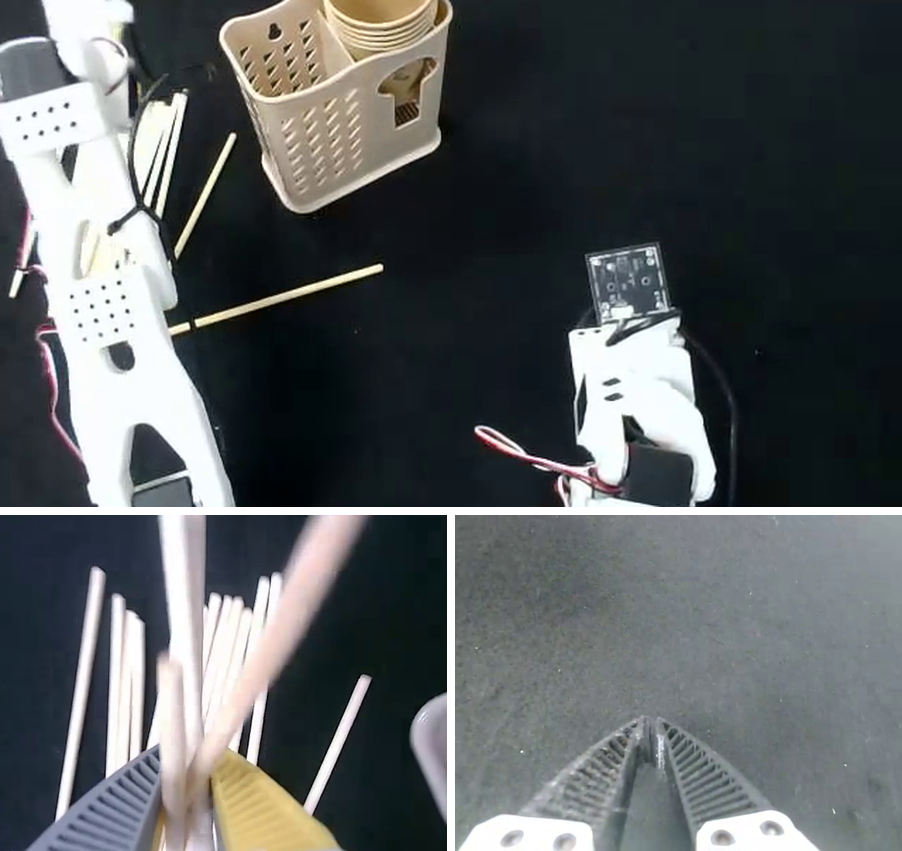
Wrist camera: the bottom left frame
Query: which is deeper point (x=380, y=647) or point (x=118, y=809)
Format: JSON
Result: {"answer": "point (x=380, y=647)"}
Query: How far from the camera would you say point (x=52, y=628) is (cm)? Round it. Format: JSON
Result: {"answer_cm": 20}
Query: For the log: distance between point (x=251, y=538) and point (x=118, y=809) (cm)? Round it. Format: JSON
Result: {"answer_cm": 15}
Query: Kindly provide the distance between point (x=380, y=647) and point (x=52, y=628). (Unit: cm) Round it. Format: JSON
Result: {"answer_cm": 17}
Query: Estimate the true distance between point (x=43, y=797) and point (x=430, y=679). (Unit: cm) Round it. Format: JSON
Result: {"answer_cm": 21}
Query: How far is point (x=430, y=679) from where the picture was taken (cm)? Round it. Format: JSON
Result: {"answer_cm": 19}
